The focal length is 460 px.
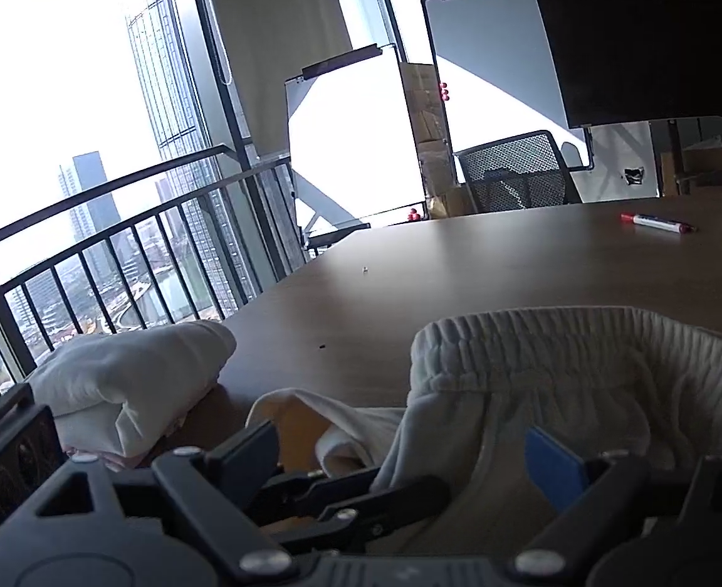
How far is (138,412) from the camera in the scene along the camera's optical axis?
1.464 feet

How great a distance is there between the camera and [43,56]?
1568 mm

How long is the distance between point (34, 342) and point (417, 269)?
1.647 metres

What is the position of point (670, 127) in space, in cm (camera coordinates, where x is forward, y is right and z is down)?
(152.7, 125.0, -71.3)

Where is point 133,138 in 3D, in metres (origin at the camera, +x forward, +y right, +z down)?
(2.024, -1.126, -0.770)

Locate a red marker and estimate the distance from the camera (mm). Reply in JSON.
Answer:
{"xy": [653, 222], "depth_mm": 680}

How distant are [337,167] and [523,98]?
980 mm

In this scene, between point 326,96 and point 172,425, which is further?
point 326,96

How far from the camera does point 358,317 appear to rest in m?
0.704

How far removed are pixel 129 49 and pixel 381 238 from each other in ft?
6.088

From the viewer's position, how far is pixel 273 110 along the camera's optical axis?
101.52 inches

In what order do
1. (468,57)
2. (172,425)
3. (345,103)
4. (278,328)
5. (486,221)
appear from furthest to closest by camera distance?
(345,103) > (468,57) > (486,221) > (278,328) > (172,425)

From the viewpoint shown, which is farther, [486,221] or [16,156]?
[16,156]

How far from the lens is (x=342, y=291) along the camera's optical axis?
2.792 ft

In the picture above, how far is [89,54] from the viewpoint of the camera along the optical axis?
176.2cm

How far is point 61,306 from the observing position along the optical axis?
167.6 cm

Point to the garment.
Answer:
[591, 359]

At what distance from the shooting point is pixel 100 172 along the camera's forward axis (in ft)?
6.155

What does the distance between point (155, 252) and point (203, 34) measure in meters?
1.233
